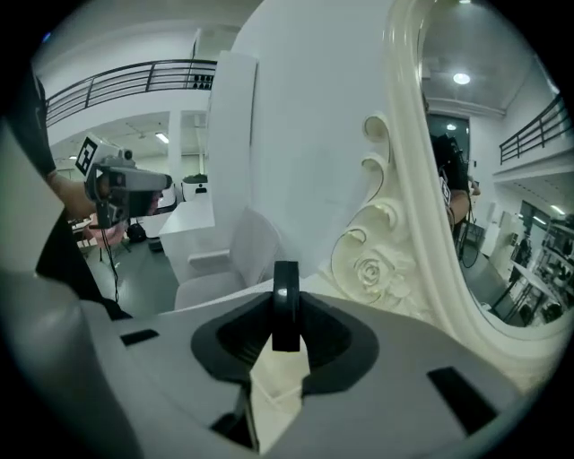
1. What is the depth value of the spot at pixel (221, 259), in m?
0.850 m, roughly.
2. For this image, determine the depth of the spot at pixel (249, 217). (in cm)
Looks like 70.6 cm.
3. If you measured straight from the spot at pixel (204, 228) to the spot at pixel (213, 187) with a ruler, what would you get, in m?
Looks like 0.256 m.
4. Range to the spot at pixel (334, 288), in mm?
Approximately 275 mm.
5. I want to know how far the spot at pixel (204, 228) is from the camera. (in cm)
That's 77.1 cm.
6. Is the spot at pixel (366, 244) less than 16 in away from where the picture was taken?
yes
